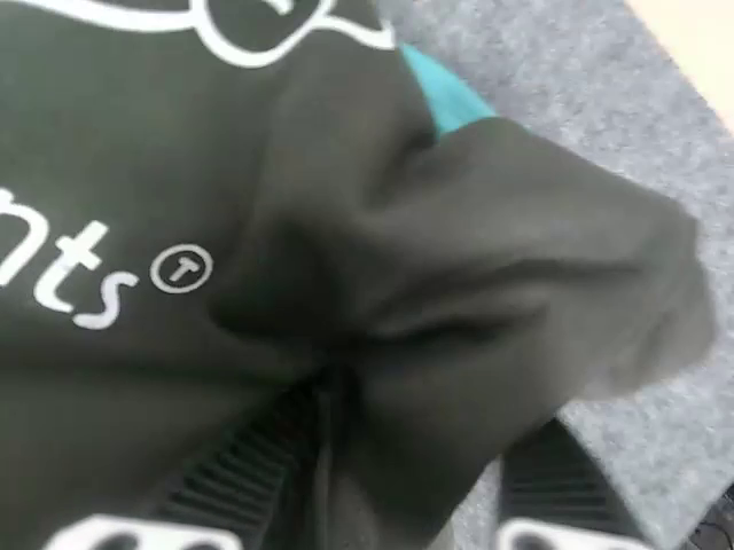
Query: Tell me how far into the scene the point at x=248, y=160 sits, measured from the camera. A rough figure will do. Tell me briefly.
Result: 12 cm.
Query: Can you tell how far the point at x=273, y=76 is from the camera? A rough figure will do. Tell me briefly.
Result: Close to 12 cm.
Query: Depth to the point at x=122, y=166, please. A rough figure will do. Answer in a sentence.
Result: The point at x=122, y=166 sits about 12 cm away.
